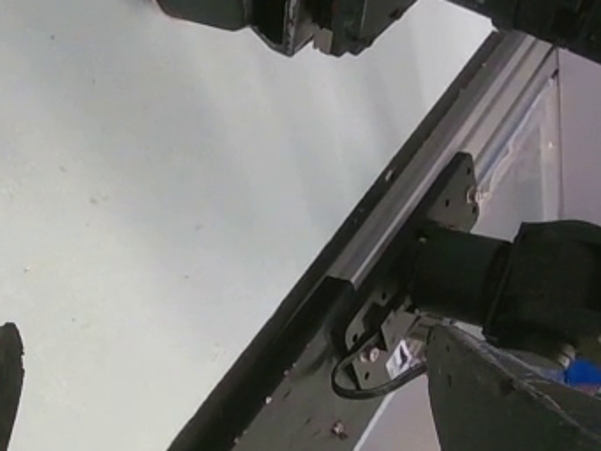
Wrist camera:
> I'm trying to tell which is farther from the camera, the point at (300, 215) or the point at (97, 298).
point at (300, 215)
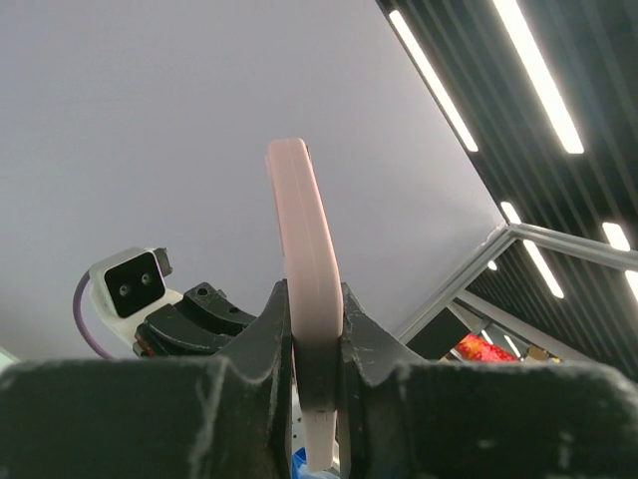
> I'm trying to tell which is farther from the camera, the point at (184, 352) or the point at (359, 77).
point at (359, 77)
